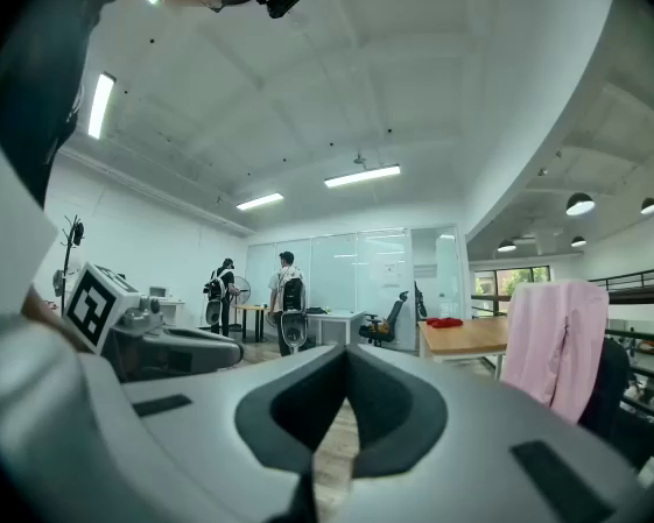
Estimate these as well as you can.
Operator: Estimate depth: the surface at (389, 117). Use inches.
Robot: Approximately 91.0 in.
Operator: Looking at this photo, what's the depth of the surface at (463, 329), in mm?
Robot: It's roughly 1243 mm from the lens.
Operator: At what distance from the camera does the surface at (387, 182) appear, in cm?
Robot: 372.1 cm.
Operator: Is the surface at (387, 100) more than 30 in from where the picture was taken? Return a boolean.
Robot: True
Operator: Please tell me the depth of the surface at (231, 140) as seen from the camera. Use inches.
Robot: The depth is 117.7 in.
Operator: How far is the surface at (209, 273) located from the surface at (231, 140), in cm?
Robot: My estimate is 337.3 cm.
